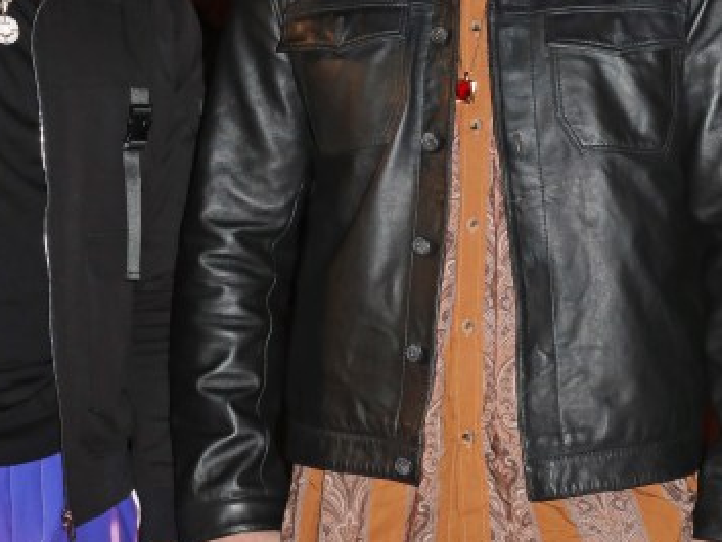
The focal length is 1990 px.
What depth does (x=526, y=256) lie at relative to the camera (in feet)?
7.86

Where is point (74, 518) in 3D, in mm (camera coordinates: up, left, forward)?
(-332, 384, 2733)

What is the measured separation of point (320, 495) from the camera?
8.25ft

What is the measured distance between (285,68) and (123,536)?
0.73m

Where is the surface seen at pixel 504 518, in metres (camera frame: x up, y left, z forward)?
(-0.30, -0.18, 2.44)

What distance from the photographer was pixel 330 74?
8.17 feet

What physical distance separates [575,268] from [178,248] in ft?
1.82

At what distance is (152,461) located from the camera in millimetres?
2806

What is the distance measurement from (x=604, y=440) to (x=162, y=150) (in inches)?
33.5

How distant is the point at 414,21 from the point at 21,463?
82 centimetres

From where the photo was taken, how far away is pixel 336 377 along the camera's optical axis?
8.09 feet

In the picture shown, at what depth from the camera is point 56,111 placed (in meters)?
2.75

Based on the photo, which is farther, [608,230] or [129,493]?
[129,493]

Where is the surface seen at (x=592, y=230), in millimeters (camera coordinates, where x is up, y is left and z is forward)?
(49, -278, 2383)

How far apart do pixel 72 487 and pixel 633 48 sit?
97cm

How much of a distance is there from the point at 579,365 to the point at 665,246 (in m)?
0.18

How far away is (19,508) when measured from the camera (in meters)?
2.72

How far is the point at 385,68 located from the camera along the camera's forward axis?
2461 mm

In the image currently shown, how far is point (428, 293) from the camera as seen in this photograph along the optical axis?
2418 mm

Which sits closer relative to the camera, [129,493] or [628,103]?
[628,103]
